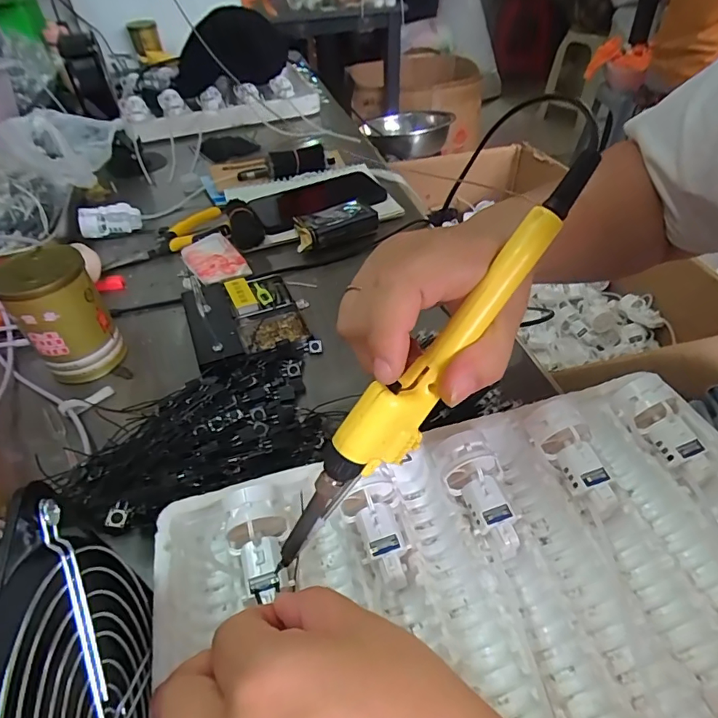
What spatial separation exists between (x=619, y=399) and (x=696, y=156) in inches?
6.34

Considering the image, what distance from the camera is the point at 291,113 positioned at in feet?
2.85

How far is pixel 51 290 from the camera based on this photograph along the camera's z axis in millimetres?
362

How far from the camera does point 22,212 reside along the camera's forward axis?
1.629ft

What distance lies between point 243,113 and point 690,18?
1.27 metres

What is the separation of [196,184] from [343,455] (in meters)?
0.60

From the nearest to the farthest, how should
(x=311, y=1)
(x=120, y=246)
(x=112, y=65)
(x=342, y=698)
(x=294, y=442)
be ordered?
(x=342, y=698) → (x=294, y=442) → (x=120, y=246) → (x=112, y=65) → (x=311, y=1)

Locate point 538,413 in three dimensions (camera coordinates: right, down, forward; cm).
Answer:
(11.4, 3.5, 30.7)

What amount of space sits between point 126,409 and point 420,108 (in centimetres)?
190.9

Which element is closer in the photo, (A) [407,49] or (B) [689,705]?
(B) [689,705]

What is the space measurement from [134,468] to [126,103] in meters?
0.73

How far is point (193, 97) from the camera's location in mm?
822

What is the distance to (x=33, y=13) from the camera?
35.70 inches

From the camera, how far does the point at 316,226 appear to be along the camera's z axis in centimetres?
53.9

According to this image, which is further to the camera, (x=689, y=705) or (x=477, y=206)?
(x=477, y=206)

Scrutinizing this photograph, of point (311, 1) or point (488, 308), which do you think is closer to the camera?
point (488, 308)

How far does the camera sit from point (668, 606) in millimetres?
263

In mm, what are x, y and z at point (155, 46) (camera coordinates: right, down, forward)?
(-448, -688, 1057)

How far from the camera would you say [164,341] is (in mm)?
464

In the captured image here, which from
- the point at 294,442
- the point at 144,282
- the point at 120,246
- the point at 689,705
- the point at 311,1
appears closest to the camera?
the point at 689,705

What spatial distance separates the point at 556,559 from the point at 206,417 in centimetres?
25.1

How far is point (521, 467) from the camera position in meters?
0.33

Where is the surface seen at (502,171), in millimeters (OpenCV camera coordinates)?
(291, -381, 975)
